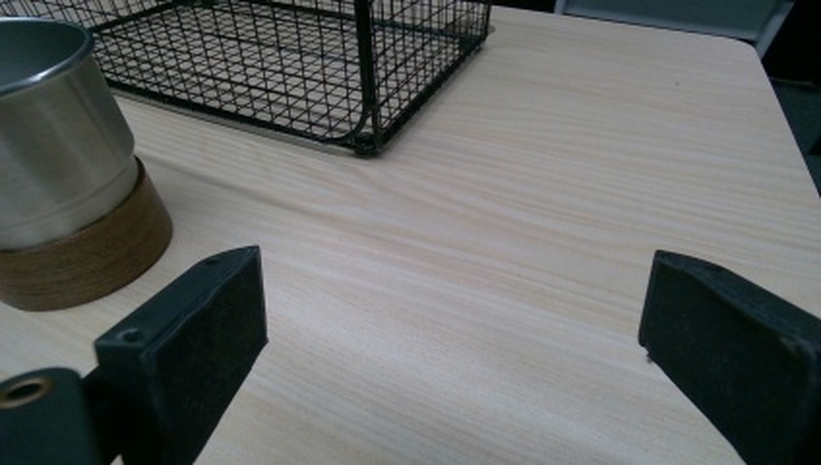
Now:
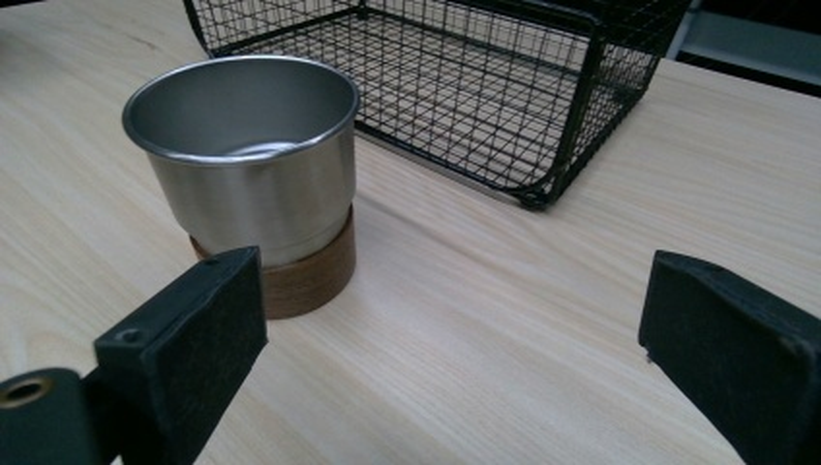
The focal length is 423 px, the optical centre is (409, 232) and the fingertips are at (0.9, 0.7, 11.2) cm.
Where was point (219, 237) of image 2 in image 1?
out of view
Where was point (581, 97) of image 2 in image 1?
[363, 30]
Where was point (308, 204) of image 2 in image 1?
[60, 158]
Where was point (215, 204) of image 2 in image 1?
out of view
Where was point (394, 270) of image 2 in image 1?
[215, 236]
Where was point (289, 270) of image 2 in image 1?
[59, 246]
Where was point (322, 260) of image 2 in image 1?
[103, 231]
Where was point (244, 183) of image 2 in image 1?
out of view
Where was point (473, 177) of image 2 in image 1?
[303, 135]
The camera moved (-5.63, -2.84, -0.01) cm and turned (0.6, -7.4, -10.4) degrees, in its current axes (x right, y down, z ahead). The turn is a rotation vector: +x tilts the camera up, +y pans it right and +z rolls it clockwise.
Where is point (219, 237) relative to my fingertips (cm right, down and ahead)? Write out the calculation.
Match in image 1: out of view, so can't triangulate
Depth by eye ≈ 14.6 cm
Right of the camera = (x - centre x) · depth / focal length = (219 - 409) · 14.6 / 423 = -6.6 cm
Down from the camera = (y - centre y) · depth / focal length = (237 - 232) · 14.6 / 423 = 0.2 cm
Offset = (right, down, depth) - fingertips = (-6.6, 0.2, 14.6) - (0.9, 0.7, 11.2) = (-7.5, -0.5, 3.4) cm
Between the fingers? no
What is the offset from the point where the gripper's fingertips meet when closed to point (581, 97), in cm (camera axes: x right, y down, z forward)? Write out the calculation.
Match in image 1: (363, 30)
Lens distortion: small
Without the rotation = (363, 30) rotated by (-0.6, 7.4, 10.4) degrees = (454, 35)
Parallax in x = 454 - 581 = -127 px
Pixels from centre = 454 - 409 = 45 px
Depth = (focal length · move right - pixels from centre · move ahead) / parallax = (423 · (-5.63) - 45 · (-0.01)) / (-127) = (-2381.49 - (-0.45)) / (-127) = -2381.04 / (-127) = 18.7 cm
Right of the camera = (x - centre x) · depth / focal length = (581 - 409) · 18.7 / 423 = 7.6 cm
Down from the camera = (y - centre y) · depth / focal length = (97 - 232) · 18.7 / 423 = -6.0 cm
Offset = (right, down, depth) - fingertips = (7.6, -6.0, 18.7) - (0.9, 0.7, 11.2) = (6.7, -6.7, 7.5) cm
Between the fingers? no
